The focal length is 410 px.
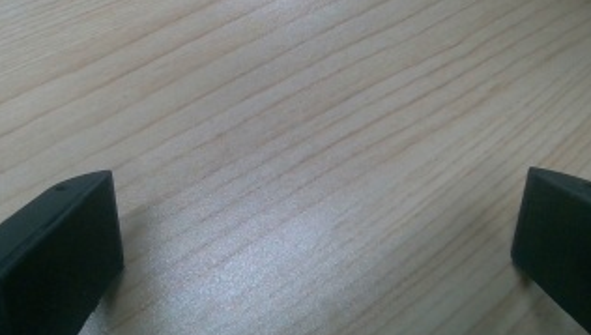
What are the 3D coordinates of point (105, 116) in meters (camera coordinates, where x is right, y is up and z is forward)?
(-0.054, 0.014, 0.112)

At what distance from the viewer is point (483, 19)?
133 mm

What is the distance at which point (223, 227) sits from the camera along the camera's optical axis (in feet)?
0.33

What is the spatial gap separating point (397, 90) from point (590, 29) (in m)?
0.07

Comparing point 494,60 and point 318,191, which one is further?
point 494,60

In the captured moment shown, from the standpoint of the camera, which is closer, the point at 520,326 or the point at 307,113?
the point at 520,326

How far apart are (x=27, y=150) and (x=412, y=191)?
0.342 feet

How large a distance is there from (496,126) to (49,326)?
0.12m

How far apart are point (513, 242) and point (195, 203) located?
7.9 cm

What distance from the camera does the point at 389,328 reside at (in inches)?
3.66

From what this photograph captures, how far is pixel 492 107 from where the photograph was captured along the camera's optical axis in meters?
0.12

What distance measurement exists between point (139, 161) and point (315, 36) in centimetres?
6.6

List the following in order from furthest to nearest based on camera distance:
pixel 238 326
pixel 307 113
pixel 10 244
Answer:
pixel 307 113 > pixel 238 326 > pixel 10 244

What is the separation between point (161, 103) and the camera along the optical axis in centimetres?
11.4

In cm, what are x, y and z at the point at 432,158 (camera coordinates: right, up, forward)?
(3.7, 0.3, 11.1)

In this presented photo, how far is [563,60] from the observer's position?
128mm

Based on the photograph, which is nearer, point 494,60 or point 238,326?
point 238,326

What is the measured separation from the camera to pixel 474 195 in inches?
4.23

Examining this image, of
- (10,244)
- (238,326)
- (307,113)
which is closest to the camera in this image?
(10,244)

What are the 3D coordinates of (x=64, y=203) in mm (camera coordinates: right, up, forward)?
(-41, -6, 69)

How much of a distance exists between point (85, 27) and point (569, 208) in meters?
0.14

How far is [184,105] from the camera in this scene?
11.5cm

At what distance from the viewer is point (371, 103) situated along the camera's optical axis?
11.8 centimetres
